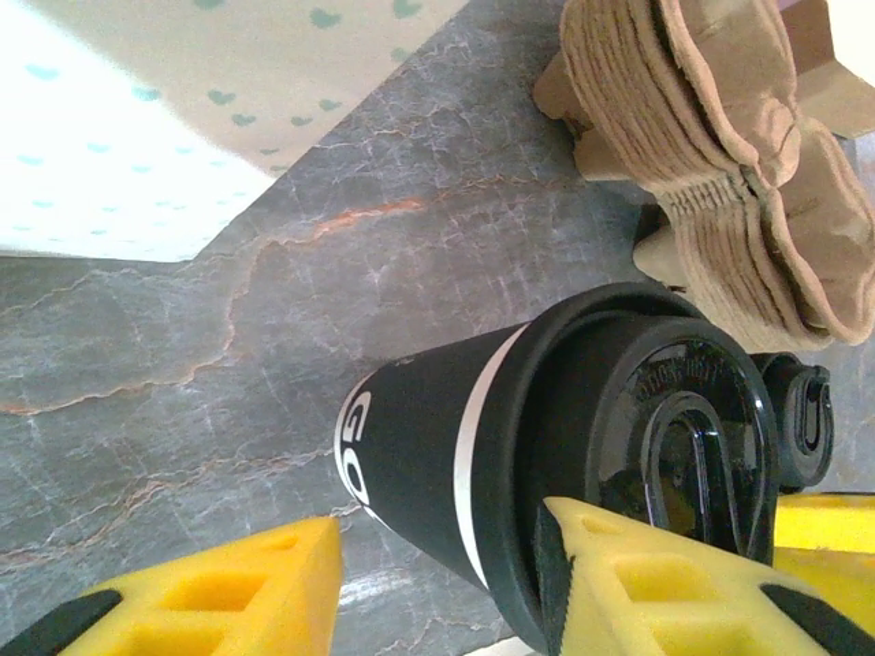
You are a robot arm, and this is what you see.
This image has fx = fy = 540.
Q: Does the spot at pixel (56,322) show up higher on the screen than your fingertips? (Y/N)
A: Y
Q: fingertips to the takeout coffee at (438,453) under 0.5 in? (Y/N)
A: N
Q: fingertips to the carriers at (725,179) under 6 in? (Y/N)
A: N
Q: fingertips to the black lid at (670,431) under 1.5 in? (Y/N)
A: N
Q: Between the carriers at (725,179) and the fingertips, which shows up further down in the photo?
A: the fingertips
